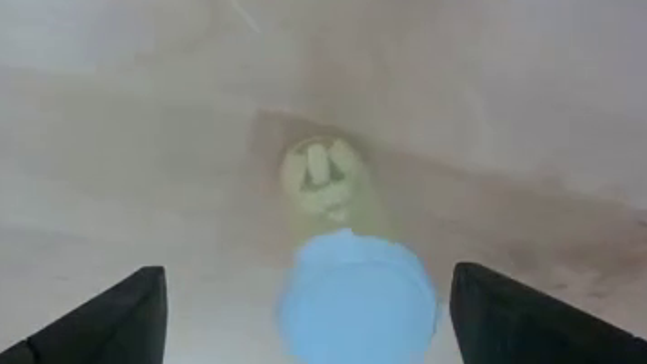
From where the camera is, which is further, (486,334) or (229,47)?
(229,47)

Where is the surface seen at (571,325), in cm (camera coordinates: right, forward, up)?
(3.3, 8.2, -1.9)

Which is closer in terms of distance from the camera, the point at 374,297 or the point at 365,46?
the point at 374,297

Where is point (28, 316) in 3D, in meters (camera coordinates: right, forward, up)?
(-0.084, 0.158, -0.038)

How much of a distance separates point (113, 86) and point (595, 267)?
0.461ft

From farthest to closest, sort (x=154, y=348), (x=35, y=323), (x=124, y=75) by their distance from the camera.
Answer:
1. (x=35, y=323)
2. (x=124, y=75)
3. (x=154, y=348)

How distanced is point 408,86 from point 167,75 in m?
0.058

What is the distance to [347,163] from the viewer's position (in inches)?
5.86

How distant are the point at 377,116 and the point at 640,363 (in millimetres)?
88

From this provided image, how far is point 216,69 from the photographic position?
0.451 ft

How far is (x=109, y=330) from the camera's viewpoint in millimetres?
74

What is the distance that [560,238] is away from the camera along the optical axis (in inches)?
6.66

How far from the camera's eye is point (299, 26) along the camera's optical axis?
0.446ft

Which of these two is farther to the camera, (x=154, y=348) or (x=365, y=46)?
(x=365, y=46)

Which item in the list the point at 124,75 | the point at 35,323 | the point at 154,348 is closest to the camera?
the point at 154,348

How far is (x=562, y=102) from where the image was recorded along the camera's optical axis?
6.00 inches

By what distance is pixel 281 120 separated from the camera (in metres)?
0.145

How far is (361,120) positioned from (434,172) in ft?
0.080

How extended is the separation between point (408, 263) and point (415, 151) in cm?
6.5

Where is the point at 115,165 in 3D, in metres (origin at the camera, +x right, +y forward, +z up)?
(-0.053, 0.144, 0.004)

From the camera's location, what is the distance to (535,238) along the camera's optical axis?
16.8 cm

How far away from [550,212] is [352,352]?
90mm

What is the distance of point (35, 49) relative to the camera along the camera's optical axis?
13.0 centimetres
